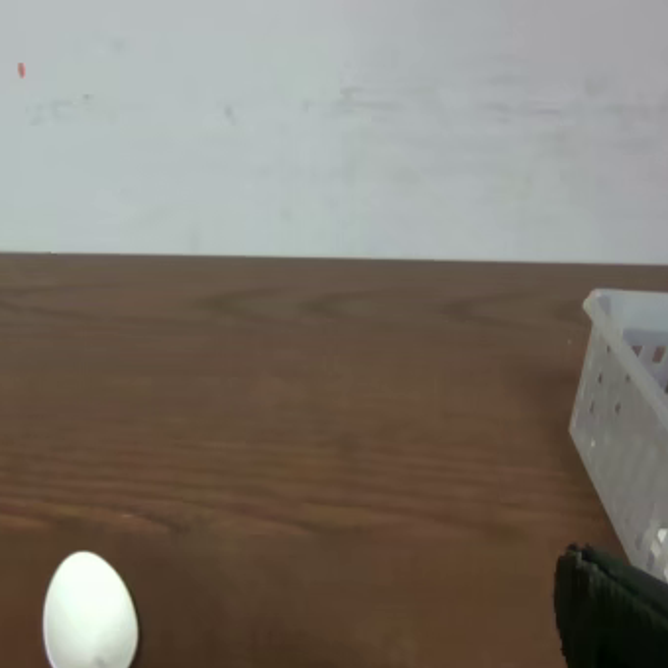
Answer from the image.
Gripper-frame vertical error to the white plastic spoon at (x=91, y=615) in cm?
down 14 cm
By how much, and which way, is the white plastic spoon at (x=91, y=615) off to the side of the gripper in cm?
left 7 cm
Report the distance the white plastic spoon at (x=91, y=615) lies ahead of the fingertips along the gripper's heading. Use cm.
around 12 cm
